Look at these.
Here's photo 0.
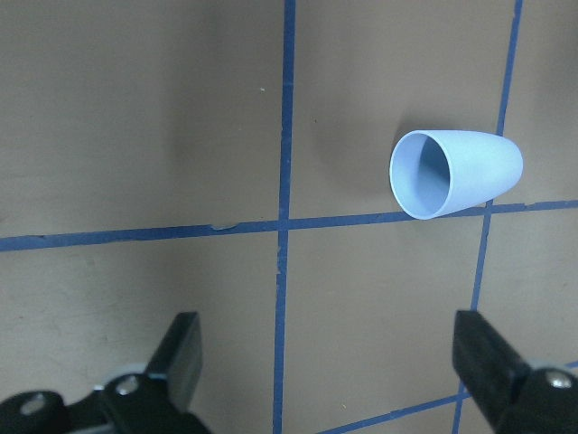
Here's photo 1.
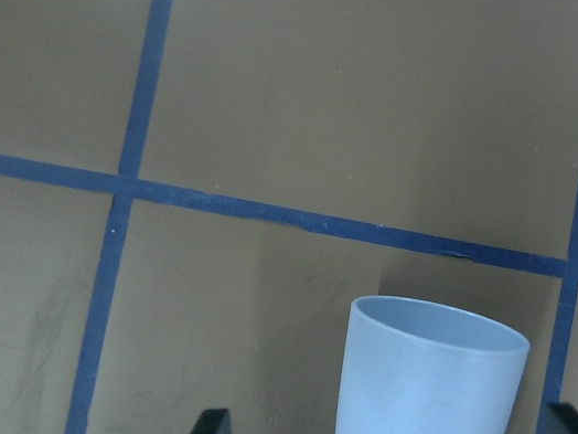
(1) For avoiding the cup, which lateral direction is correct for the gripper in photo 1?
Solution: left
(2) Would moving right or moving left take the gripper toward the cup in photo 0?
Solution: right
